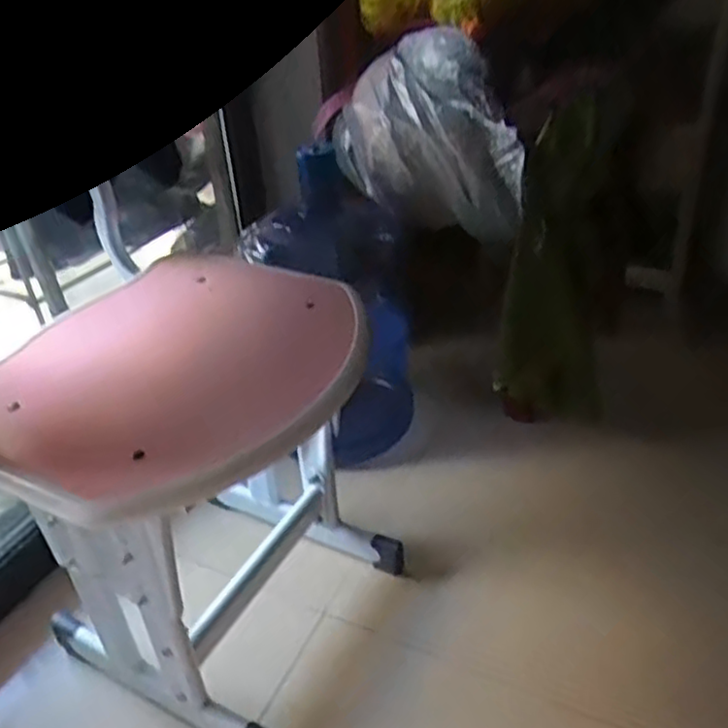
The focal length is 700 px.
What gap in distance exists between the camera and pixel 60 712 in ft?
2.75

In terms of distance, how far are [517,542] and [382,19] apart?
908mm

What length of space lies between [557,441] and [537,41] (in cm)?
64.7

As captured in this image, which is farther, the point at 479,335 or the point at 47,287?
the point at 479,335

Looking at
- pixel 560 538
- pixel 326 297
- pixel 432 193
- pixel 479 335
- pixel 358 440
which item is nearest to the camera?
pixel 326 297

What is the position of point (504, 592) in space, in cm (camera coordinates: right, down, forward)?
(26.0, 42.4, 129.4)

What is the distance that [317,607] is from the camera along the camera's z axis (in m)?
0.93

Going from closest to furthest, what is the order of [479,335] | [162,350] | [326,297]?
[326,297]
[162,350]
[479,335]

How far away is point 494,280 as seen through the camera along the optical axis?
1.02 meters

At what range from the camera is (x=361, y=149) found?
1.02 m

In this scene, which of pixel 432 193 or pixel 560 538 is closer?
pixel 432 193

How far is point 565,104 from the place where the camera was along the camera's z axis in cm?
91.3

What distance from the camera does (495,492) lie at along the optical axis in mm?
1297

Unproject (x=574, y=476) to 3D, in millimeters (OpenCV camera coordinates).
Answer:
(370, 197, 1227)

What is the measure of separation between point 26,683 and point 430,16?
39.76 inches

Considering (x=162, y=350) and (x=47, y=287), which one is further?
(x=47, y=287)

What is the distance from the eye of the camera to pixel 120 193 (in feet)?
4.05

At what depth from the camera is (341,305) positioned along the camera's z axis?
72.9cm

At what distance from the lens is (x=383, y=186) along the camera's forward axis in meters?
1.00

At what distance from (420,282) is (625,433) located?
431mm

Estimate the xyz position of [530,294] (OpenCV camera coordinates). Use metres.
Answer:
(0.245, -0.102, 1.026)

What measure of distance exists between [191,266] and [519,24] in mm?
531

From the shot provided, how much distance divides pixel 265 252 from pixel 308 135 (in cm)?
28.0
